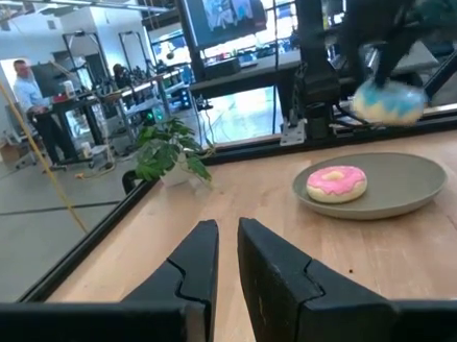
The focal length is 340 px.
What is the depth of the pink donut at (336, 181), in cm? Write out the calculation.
True size ~ 7.9 cm
Edge pixels: (306, 185), (366, 185)
Apparent size = 366 - 306 = 60 px
Depth = focal length * true size / apparent size = 340 * 7.9 / 60 = 44.8 cm
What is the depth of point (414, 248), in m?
0.345
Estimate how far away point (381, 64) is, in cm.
37.5
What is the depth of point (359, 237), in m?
0.387
